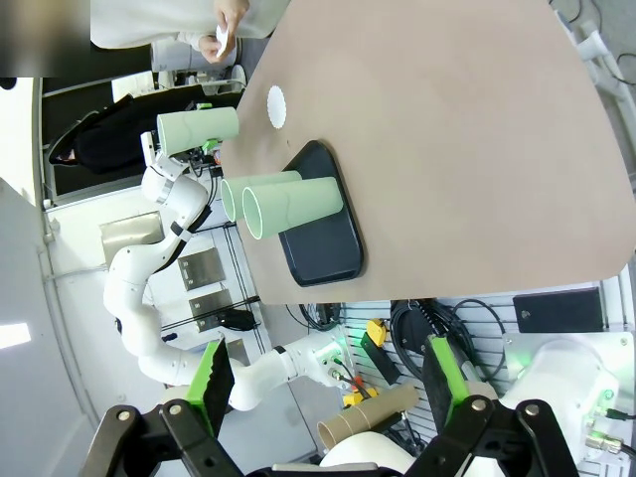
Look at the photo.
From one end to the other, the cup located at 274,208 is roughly 17 cm.
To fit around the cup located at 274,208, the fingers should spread 7 cm.
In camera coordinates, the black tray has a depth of 73 cm.
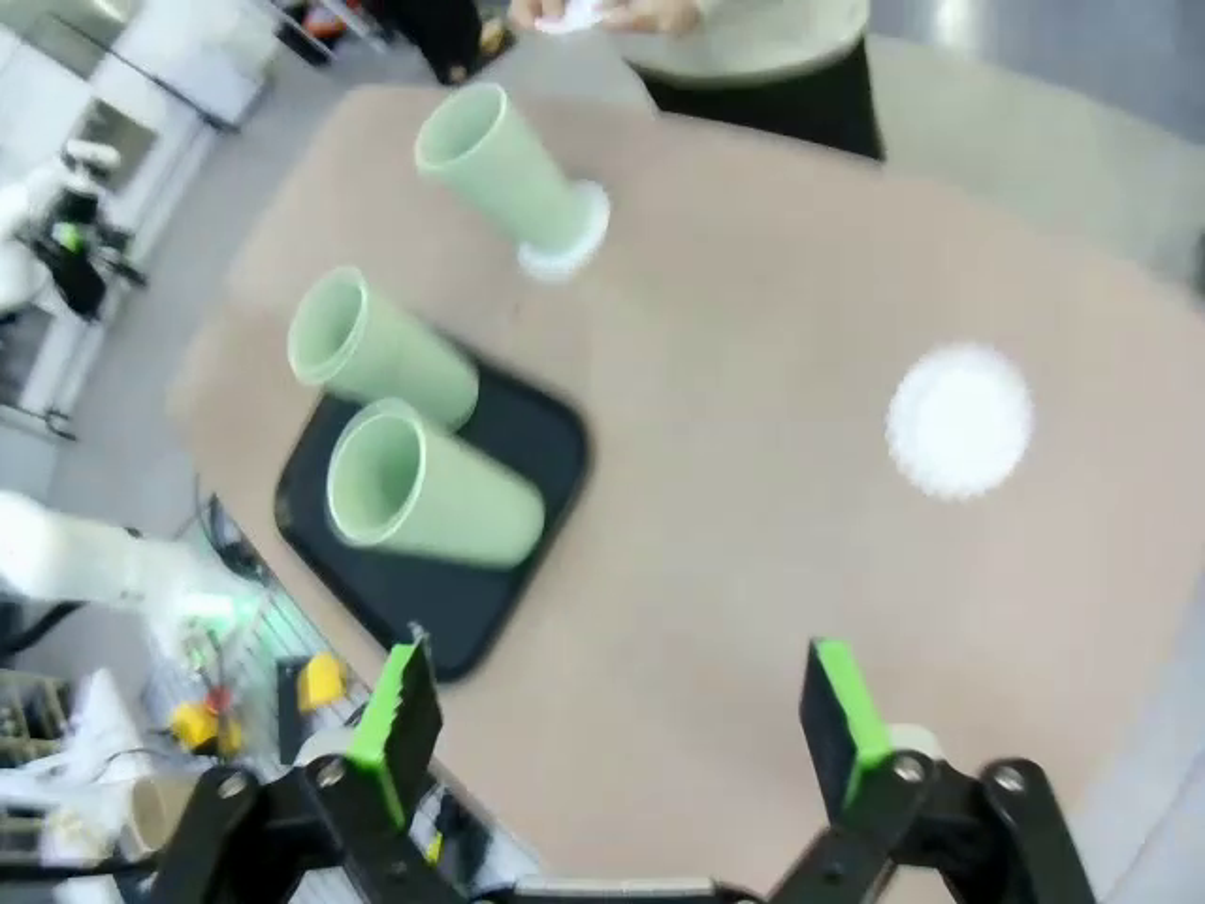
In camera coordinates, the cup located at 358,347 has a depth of 46 cm.
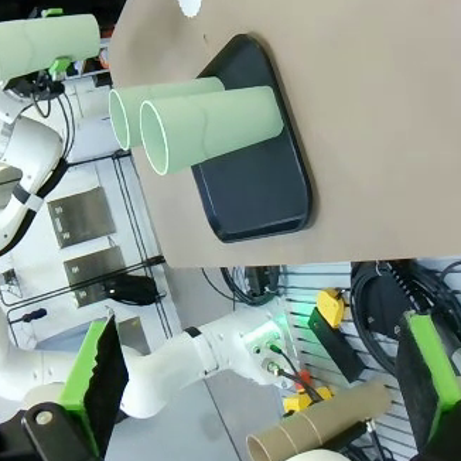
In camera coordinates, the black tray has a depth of 73 cm.
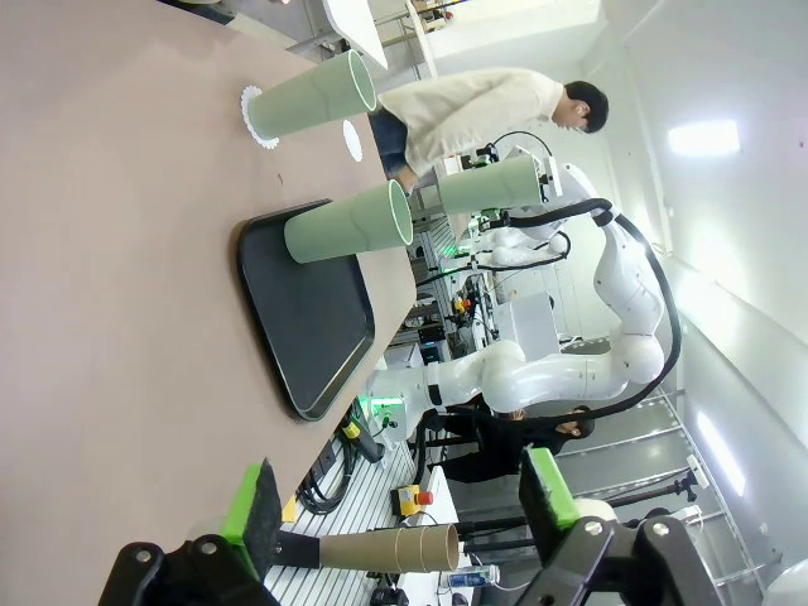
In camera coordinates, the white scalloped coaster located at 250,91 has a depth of 56 cm.
